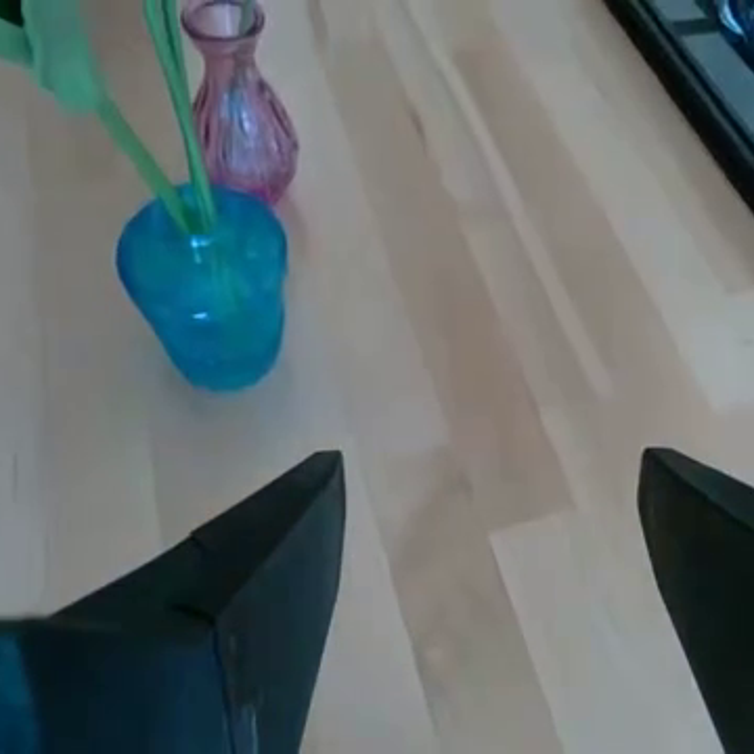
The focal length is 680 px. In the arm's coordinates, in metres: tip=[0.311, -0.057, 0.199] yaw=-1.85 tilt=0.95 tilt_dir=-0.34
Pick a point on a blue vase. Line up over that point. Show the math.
Blue vase: pixel (204, 283)
Spot straight below the gripper: (405, 697)
Error right in the picture ≈ -0.089 m
Error up in the picture ≈ 0.137 m
Picture right, in the arm's axes = (cos(yaw), sin(yaw)) = (cos(-1.85), sin(-1.85)) = (-0.276, -0.961)
Picture up, in the arm's axes = (-sin(yaw), cos(yaw)) = (0.961, -0.276)
Move = error right × picture right + error up × picture up = -0.089 × (-0.276, -0.961) + 0.137 × (0.961, -0.276) = (0.156, 0.048) m
Goal = tip + move = (0.311, -0.057) + (0.156, 0.048) = (0.467, -0.009) m
Distance to move = √(0.156² + 0.048²) = 0.163 m
Lined up before moving (within 0.02 m)? 0.163 ≥ 0.02, so no
